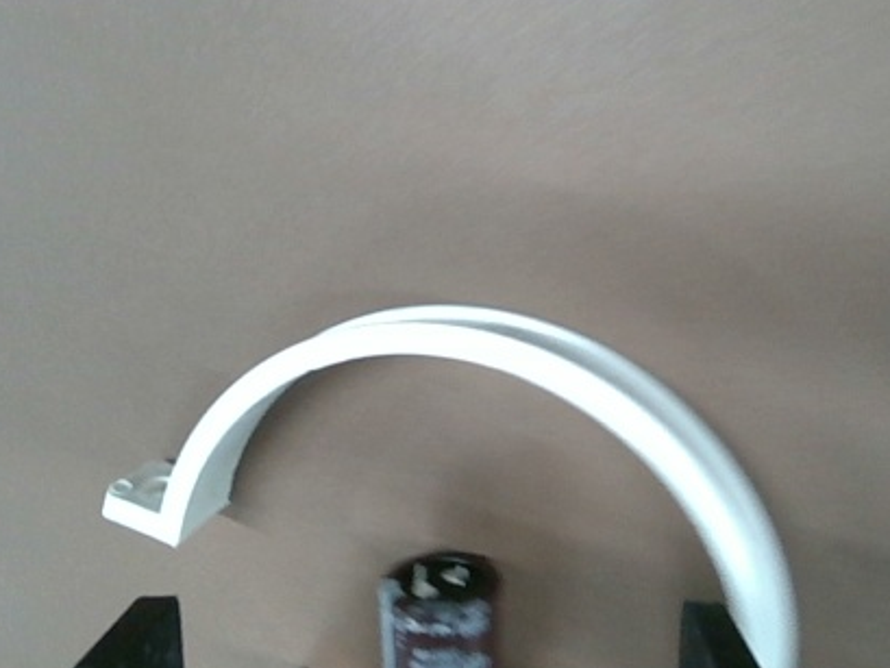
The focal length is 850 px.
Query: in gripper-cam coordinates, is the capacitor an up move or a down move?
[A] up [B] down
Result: [B]
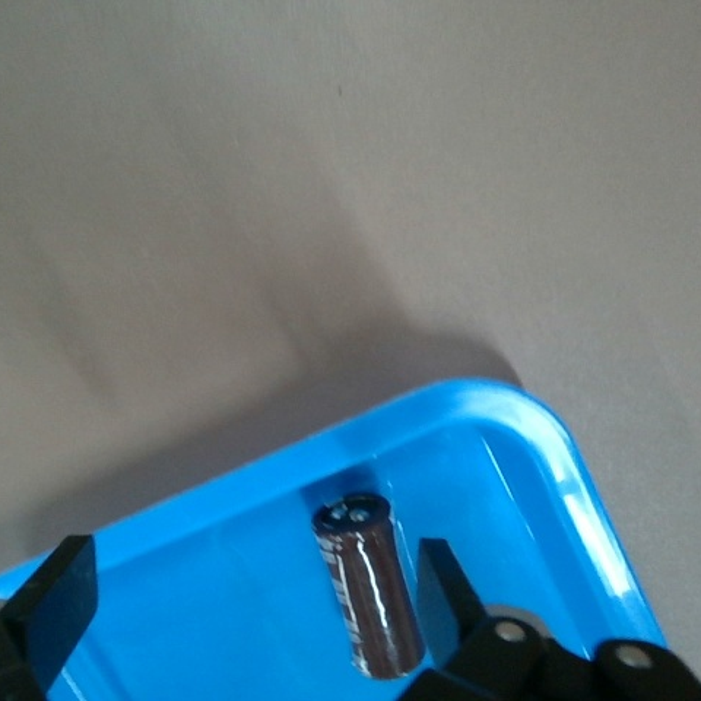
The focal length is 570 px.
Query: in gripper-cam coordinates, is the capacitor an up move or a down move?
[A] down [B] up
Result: [A]
